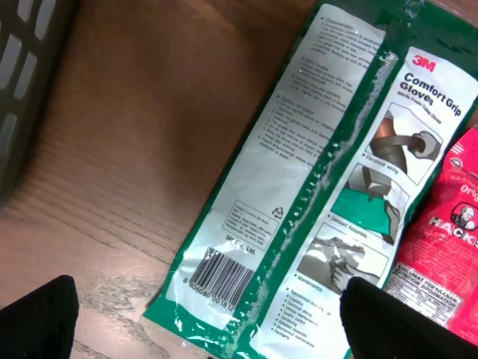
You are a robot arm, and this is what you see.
Is the green glove package in the direction the gripper goes when it moves right in the camera image?
A: yes B: no

A

Suppose the red snack bag at (456, 279) gets bumped leftward in the photo. Does that move it toward the centre?
A: no B: yes

B

